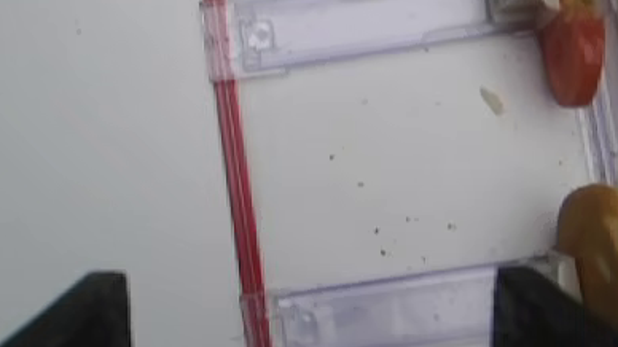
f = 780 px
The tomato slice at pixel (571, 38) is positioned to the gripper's right.
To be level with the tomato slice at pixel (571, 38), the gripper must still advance 0.20 m.
